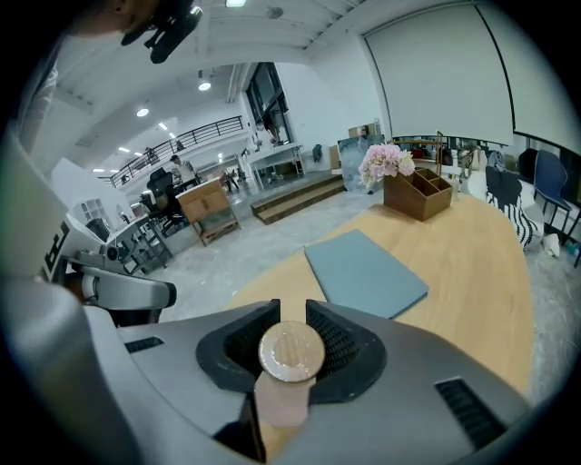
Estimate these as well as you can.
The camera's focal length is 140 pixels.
Has point (276,240) got more than 0.6 meters of space between it and the camera?
A: No B: Yes
B
Has point (304,152) got more than 2 meters of space between it and the camera?
A: Yes B: No
A
Has point (418,255) got more than 0.4 meters of space between it and the camera?
A: No B: Yes
A
Has point (174,197) got more than 4 meters of space between it and the camera?
A: No B: Yes
A
Has point (242,267) got more than 3 meters of space between it and the camera?
A: No B: Yes
A
Has point (233,202) got more than 4 meters of space between it and the camera?
A: No B: Yes
A
Does point (167,219) sit beyond the 1.1 meters mark from the camera?
A: No B: Yes
B
Kindly provide the distance between point (242,267) and point (276,240).
A: 0.20 meters B: 0.90 meters C: 0.43 meters
C
